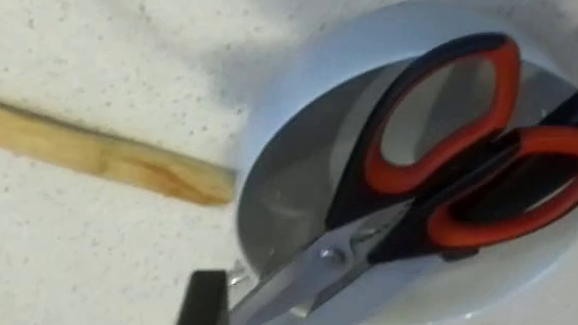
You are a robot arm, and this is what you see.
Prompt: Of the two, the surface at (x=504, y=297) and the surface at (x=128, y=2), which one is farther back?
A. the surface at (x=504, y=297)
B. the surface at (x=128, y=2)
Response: A

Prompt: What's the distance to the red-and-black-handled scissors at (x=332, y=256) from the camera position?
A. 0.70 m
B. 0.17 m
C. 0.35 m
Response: C

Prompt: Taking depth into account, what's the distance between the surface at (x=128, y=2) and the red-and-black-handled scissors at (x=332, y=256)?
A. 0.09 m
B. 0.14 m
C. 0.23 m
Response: B

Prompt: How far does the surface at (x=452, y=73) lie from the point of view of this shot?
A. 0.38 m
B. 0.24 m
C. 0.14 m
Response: A

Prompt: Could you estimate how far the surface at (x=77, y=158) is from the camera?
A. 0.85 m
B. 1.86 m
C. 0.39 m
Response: C

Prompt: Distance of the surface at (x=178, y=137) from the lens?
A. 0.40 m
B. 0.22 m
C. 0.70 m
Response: A

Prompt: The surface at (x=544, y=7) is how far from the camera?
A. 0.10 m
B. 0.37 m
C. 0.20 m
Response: B

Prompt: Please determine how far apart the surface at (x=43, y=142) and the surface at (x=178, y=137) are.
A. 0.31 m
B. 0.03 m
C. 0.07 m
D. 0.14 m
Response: C

